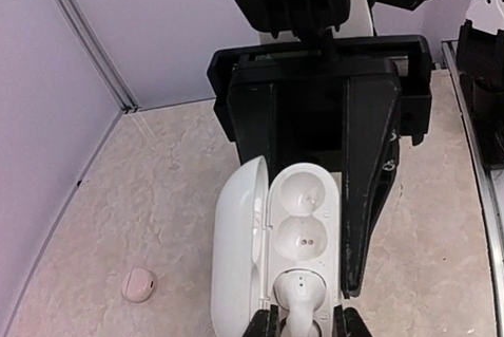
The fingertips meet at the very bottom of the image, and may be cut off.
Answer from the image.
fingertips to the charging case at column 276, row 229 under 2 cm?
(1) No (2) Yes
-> (1) No
